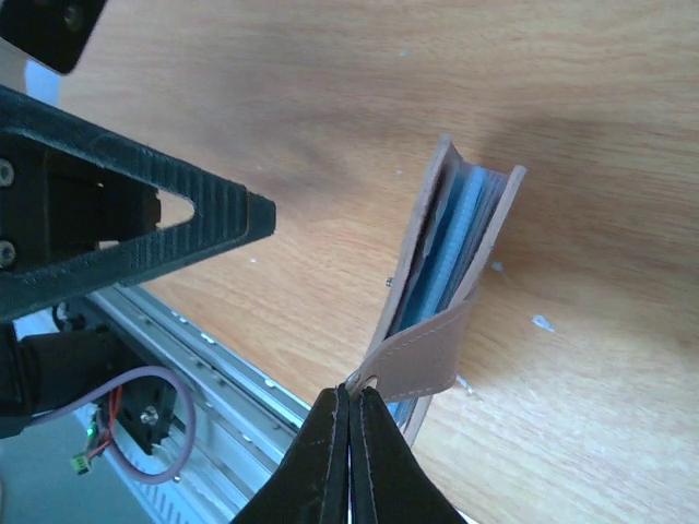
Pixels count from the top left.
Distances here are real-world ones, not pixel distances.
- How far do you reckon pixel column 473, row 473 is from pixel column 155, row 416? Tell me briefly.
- Just about 9.7 inches.
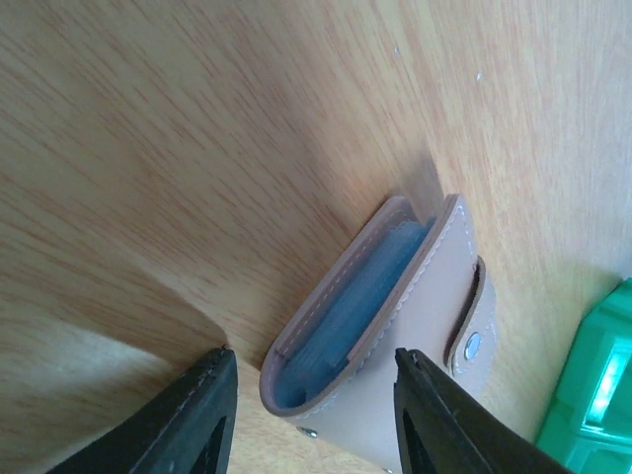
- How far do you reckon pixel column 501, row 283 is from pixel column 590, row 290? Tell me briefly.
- Just about 8.8 inches.
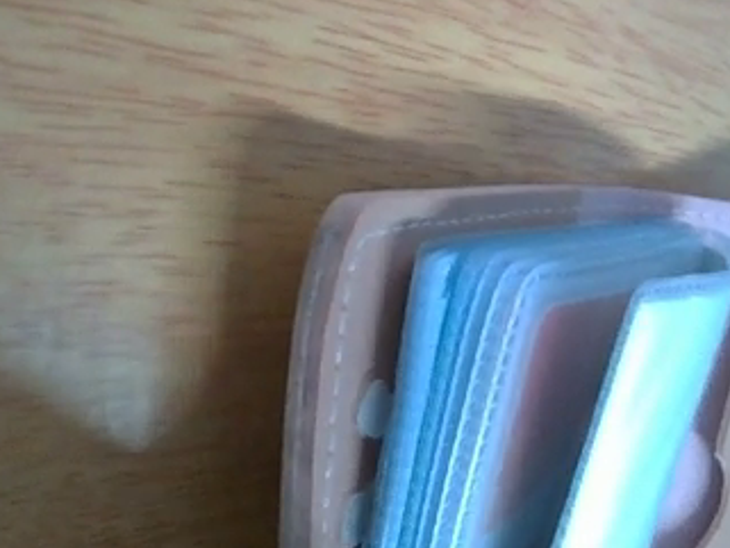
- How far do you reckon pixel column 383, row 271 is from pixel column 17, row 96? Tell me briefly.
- Just about 1.5 inches.
